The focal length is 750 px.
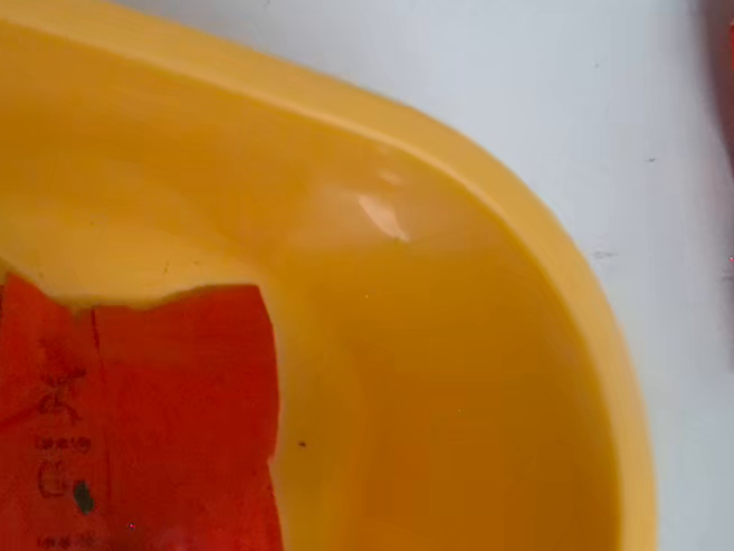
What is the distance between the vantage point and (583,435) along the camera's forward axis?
4.52 inches

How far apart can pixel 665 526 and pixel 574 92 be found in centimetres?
9.6

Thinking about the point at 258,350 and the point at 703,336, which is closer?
the point at 258,350

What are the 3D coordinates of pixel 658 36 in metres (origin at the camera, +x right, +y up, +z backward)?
(0.063, 0.052, -0.214)

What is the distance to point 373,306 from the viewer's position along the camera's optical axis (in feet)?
0.469

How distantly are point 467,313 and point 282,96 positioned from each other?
0.046 m

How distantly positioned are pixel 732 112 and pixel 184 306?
0.482 feet

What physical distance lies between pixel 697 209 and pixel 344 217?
0.121 m

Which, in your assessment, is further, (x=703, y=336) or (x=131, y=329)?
(x=703, y=336)

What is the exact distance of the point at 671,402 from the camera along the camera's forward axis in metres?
0.203

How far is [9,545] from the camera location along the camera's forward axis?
0.100 m

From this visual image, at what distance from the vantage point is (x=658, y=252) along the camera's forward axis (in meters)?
0.206

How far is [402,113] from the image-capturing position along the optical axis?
10.4 centimetres

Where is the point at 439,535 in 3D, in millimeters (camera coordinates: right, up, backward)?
(11, -43, -138)

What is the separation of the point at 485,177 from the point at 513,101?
0.301 ft

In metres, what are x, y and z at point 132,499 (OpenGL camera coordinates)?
(-0.036, -0.032, -0.109)

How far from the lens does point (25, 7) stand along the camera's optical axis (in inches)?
3.36

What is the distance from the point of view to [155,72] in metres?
0.093

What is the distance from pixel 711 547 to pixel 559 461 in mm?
105

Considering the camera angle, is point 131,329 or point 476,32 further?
point 476,32

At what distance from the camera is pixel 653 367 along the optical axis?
20.2cm
